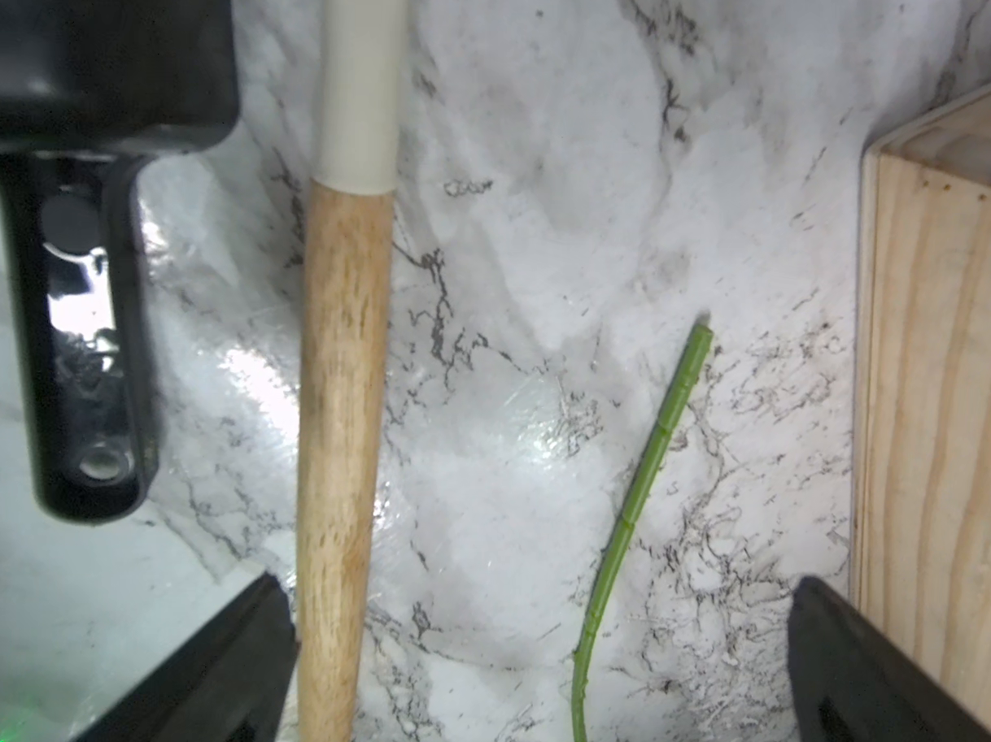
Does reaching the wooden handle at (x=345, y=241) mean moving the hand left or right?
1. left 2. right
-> 1.
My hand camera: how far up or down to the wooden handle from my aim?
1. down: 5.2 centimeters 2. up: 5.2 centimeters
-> 2.
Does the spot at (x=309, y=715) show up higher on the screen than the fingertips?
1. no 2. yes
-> 1.
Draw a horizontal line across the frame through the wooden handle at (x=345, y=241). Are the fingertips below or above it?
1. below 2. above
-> 1.
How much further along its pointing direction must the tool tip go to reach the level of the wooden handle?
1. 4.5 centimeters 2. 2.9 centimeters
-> 2.
